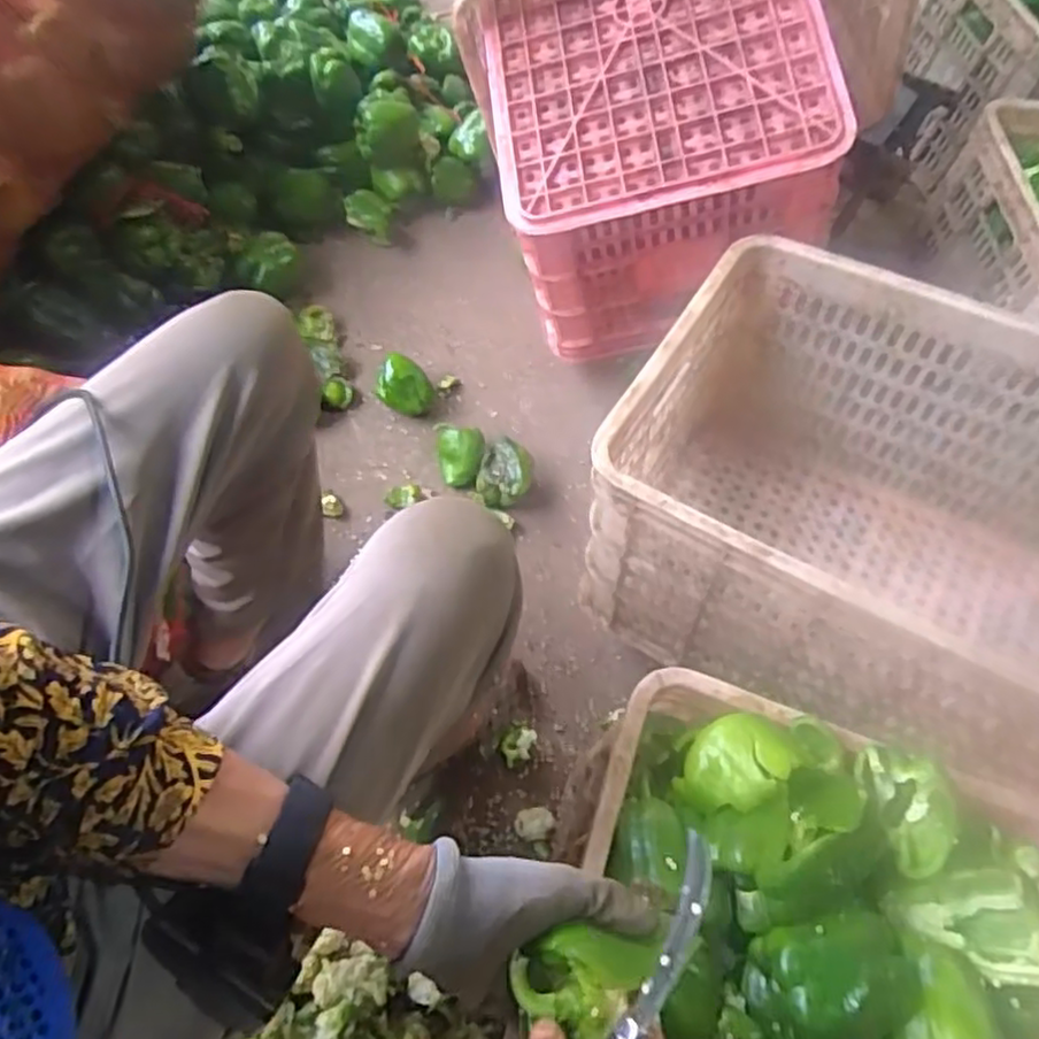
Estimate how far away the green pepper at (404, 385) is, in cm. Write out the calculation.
Endpoints: (377, 369), (433, 404)
True size ≈ 9.0 cm
Size in pixels = √((433 − 377)² + (404 − 369)²) = 66 px
Focal length ≈ 790 px
Distance = focal length × true size ÷ size in pixels = 790 × 9.0 ÷ 66 = 107.7 cm
